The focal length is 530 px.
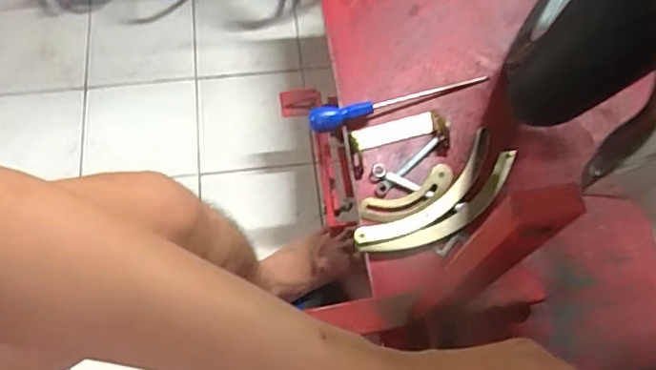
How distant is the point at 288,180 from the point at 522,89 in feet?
1.54

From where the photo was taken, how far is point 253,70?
996mm

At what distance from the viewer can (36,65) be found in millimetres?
964

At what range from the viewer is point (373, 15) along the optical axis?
0.81m

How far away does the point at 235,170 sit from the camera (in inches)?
36.05

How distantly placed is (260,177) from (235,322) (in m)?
0.68

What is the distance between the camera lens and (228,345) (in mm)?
242

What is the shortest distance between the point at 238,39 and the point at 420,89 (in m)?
0.41

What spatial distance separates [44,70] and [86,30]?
107 millimetres

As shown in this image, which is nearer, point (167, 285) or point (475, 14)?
point (167, 285)

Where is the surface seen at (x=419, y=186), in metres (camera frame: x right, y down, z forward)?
(0.123, 0.002, 0.712)

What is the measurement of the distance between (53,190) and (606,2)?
1.373ft

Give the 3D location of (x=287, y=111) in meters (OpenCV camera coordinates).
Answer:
(-0.065, -0.118, 0.844)

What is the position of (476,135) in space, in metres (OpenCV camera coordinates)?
(0.208, -0.069, 0.741)

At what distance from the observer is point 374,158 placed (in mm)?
730

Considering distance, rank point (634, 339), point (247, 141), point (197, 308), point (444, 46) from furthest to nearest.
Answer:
1. point (247, 141)
2. point (444, 46)
3. point (634, 339)
4. point (197, 308)

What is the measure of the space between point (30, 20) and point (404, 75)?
0.73 metres

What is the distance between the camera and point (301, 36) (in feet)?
3.33

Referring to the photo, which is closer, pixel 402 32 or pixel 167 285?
pixel 167 285

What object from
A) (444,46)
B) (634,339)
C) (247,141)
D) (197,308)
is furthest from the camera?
(247,141)

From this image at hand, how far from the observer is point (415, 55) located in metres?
0.78

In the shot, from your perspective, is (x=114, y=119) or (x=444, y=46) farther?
(x=114, y=119)

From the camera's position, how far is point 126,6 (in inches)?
40.22
